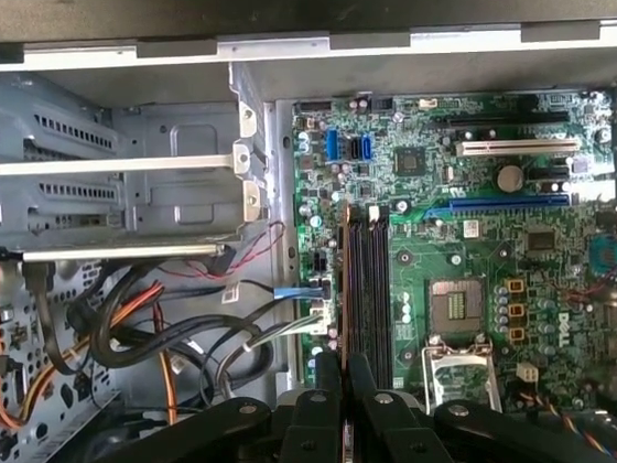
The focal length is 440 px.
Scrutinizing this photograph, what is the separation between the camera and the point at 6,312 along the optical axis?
0.223 m

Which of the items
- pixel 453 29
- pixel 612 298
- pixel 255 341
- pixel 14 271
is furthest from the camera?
pixel 612 298

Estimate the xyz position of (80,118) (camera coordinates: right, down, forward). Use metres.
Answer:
(-0.145, -0.072, 0.276)

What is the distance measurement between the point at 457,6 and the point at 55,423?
310 mm

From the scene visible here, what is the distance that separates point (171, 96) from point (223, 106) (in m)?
0.042

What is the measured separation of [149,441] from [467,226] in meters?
0.286

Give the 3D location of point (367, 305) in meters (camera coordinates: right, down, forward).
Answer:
(0.044, 0.056, 0.327)

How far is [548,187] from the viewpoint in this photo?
0.325 m

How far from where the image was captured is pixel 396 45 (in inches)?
6.80

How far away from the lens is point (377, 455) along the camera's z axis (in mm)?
96

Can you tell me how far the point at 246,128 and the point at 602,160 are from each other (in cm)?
29.0

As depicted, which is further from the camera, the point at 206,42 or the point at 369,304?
the point at 369,304

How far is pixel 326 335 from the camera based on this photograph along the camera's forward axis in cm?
32.4

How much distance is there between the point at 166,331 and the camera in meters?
0.278

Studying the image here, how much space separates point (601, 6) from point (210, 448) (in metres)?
0.205

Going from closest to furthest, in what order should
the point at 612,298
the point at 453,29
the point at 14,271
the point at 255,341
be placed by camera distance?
the point at 453,29 → the point at 14,271 → the point at 255,341 → the point at 612,298

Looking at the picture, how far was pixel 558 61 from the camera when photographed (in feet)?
0.881

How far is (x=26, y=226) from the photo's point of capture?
0.220m

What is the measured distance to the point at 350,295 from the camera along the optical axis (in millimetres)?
323

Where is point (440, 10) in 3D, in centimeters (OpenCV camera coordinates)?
(5.1, -8.6, 16.7)

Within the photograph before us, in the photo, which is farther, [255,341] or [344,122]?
[344,122]

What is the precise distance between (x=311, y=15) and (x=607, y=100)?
27.7 cm

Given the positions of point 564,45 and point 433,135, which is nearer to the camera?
point 564,45
